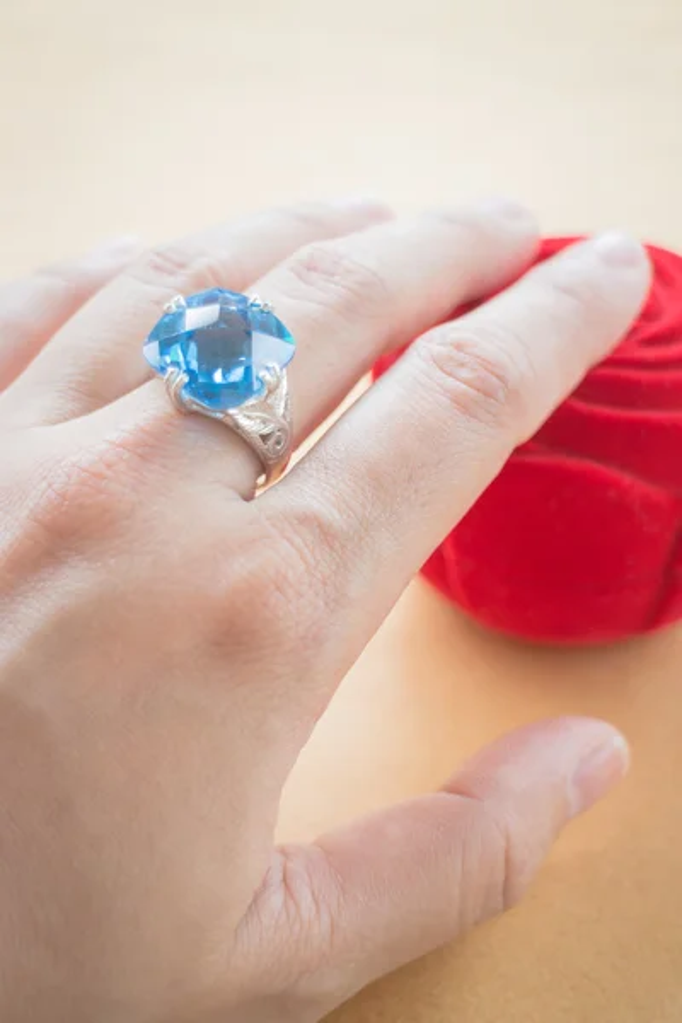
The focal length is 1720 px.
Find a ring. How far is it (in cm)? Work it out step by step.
Location: (229, 367)
Edge pixels: (178, 295), (288, 459)
Size in pixels = √((288 − 178)² + (459 − 295)²) = 197 px
True size ≈ 2.3 cm
Distance from the camera = focal length × true size ÷ size in pixels = 1720 × 2.3 ÷ 197 = 20.1 cm
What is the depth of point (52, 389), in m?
0.22
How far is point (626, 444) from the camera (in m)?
0.22
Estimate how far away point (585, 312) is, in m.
0.22
